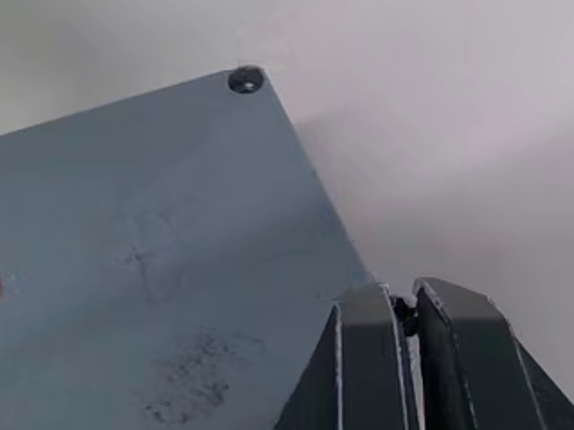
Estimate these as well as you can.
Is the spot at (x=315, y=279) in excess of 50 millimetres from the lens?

yes

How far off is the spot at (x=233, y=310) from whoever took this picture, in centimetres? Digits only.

12.1

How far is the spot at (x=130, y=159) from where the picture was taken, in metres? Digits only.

0.141

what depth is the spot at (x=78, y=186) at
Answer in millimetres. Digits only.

138

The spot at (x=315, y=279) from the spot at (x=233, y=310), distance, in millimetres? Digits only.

15

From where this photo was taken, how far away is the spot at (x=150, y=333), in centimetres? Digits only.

12.0

